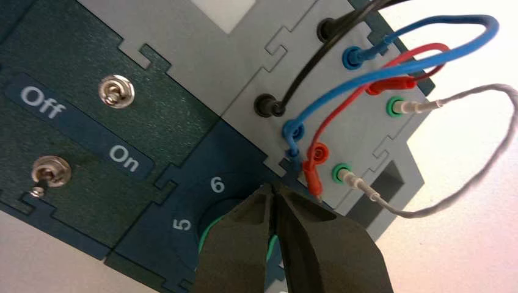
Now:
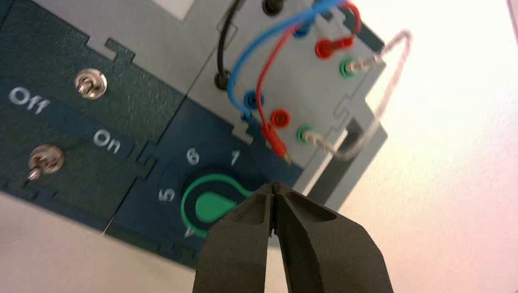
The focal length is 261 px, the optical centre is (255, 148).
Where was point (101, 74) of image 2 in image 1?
[130, 83]
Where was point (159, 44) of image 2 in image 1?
[199, 57]
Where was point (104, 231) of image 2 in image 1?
[102, 261]
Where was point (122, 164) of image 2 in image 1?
[137, 186]
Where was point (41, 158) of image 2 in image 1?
[46, 170]
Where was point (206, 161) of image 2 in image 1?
[231, 191]
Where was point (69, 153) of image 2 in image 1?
[79, 167]
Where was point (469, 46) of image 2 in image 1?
[499, 93]
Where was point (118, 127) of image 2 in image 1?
[139, 144]
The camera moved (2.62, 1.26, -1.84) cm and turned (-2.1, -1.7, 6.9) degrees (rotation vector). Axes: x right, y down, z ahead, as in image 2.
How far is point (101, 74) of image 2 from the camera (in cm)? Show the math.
In image 1: (130, 83)
Lens distortion: small
With the camera's turn undone = (130, 83) rotated by (2.1, 1.7, -6.9) degrees = (131, 89)
Disparity in x = 131 − 101 = 30 px
Pixels from centre = 131 − 255 = -124 px
Depth = (focal length × move right − pixels from centre × move ahead) ÷ disparity = (261 × 2.62 − (-124) × (-1.84)) ÷ 30 = (683.82 − 228.16) ÷ 30 = 455.66 ÷ 30 = 15.2 cm
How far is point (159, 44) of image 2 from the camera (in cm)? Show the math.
In image 1: (199, 57)
Lens distortion: small
With the camera's turn undone = (199, 57) rotated by (2.1, 1.7, -6.9) degrees = (195, 54)
Disparity in x = 195 − 159 = 36 px
Pixels from centre = 195 − 255 = -60 px
Depth = (focal length × move right − pixels from centre × move ahead) ÷ disparity = (261 × 2.62 − (-60) × (-1.84)) ÷ 36 = (683.82 − 110.4) ÷ 36 = 573.42 ÷ 36 = 15.9 cm
